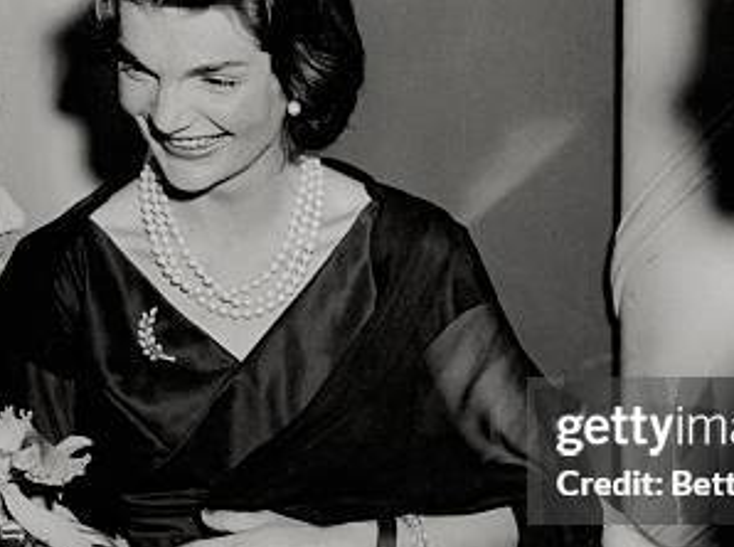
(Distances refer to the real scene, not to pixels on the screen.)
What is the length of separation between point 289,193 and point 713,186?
1174 millimetres

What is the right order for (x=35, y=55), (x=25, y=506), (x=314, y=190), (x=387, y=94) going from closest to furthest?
(x=25, y=506)
(x=314, y=190)
(x=35, y=55)
(x=387, y=94)

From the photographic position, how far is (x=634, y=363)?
2.91 meters

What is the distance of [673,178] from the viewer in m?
2.82

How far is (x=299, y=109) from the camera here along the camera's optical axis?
1866mm

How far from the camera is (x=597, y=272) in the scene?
10.5ft

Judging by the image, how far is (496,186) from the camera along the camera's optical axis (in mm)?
3114

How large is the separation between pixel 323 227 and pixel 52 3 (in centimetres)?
86

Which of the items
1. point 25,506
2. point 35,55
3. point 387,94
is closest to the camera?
point 25,506

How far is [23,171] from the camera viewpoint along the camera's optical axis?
259cm

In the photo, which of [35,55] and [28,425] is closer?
[28,425]

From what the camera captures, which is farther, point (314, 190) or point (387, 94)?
point (387, 94)

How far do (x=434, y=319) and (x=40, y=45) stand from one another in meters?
1.00

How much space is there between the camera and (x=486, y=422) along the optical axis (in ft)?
6.15

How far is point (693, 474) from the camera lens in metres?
2.38

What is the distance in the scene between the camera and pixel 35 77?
2.53 meters

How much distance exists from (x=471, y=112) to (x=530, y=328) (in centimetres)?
49

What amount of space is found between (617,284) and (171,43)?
1440 millimetres

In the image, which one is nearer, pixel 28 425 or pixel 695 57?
pixel 28 425

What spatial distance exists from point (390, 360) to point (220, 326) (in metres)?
0.21

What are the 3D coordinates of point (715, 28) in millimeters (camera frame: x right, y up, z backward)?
(643, 453, -2762)

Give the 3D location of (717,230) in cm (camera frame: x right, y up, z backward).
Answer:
(66, 8, -280)

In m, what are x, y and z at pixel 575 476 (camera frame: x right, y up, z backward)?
(0.27, -0.27, -1.98)
